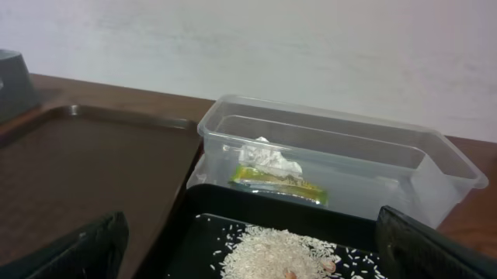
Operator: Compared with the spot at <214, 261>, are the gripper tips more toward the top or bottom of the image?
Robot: top
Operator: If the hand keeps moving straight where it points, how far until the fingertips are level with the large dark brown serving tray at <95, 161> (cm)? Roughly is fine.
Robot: 26
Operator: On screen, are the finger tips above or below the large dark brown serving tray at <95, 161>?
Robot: below
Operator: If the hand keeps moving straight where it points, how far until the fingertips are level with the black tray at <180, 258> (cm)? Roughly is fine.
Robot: 11
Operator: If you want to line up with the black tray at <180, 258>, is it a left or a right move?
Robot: left
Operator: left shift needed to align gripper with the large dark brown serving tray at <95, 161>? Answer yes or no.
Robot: yes
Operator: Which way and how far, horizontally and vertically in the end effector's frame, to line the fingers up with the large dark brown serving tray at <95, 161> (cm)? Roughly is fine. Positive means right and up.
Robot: [-23, -12]
